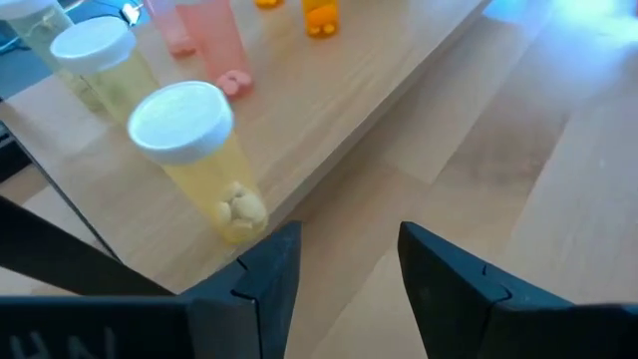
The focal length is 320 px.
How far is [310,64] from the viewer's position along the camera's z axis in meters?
0.205

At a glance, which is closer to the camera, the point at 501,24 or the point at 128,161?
the point at 128,161

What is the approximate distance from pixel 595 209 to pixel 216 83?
227 mm

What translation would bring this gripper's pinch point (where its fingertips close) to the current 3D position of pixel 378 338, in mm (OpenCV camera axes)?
(17, 54, 41)

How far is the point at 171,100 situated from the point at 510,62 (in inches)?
10.52

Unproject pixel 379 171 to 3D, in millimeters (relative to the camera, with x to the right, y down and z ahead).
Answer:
(37, -7, 208)

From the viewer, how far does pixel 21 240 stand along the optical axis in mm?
66

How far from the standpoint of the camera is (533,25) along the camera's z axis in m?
0.290

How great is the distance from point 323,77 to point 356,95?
27mm

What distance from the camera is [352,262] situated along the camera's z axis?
0.174 metres

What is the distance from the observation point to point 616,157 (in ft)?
0.647

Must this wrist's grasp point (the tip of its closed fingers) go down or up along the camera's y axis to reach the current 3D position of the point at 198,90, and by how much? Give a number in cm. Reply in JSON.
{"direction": "up", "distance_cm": 4.8}

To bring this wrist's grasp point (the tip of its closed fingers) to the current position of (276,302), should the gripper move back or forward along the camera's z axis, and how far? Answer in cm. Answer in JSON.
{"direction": "back", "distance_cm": 3.7}

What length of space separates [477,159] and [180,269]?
0.182 m

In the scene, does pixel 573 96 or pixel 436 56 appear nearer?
pixel 436 56

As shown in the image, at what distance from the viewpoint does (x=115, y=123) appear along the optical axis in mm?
190

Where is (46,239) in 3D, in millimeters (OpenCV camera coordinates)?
(-61, 13, 70)

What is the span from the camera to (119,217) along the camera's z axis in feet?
0.489

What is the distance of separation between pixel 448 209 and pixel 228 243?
0.124 m

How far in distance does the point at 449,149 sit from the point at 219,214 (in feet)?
0.514

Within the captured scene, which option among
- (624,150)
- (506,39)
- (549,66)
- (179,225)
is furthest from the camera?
(506,39)

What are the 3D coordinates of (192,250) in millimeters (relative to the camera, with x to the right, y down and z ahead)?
(-54, 29, 134)

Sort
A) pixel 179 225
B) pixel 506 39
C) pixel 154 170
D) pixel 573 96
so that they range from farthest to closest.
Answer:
1. pixel 506 39
2. pixel 573 96
3. pixel 154 170
4. pixel 179 225

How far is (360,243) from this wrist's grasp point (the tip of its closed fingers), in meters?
0.073

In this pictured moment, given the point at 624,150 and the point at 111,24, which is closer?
the point at 111,24

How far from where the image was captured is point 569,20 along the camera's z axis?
28.8 centimetres

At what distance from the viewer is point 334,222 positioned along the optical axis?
18.9cm
